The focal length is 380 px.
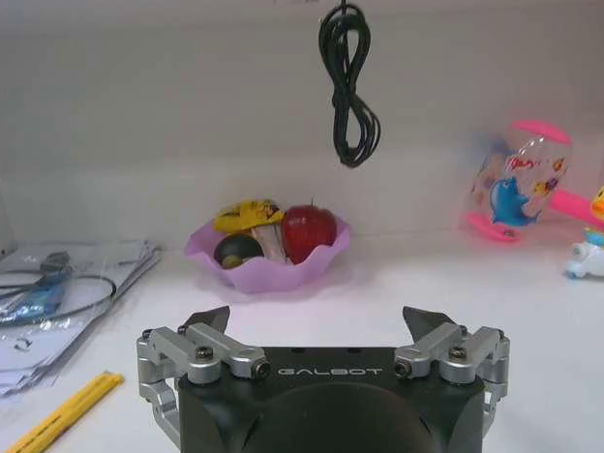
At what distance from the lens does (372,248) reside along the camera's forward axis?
0.573m

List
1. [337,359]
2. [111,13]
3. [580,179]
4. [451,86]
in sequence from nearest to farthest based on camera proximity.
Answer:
1. [337,359]
2. [111,13]
3. [451,86]
4. [580,179]

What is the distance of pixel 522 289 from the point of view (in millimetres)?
432

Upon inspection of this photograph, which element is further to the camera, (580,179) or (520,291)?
(580,179)

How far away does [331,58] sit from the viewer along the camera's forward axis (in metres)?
0.292

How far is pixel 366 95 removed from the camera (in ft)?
1.842

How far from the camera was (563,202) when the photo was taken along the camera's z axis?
557mm

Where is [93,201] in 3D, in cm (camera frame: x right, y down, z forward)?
(-32.9, -3.9, 59.3)

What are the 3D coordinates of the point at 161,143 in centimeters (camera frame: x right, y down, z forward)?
(-21.3, -12.5, 57.0)

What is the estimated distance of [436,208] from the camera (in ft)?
2.040

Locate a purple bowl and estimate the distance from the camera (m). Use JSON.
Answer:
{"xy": [269, 264], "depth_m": 0.408}

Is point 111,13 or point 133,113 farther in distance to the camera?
point 133,113

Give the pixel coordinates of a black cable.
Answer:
(346,81)

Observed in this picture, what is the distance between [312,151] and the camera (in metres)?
0.584

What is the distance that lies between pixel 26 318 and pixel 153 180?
265 mm

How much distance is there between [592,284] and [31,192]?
2.556 ft

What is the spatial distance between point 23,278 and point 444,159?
603 mm

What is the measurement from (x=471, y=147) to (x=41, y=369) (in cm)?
61.4

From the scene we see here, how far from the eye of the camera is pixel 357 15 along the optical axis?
0.905 feet
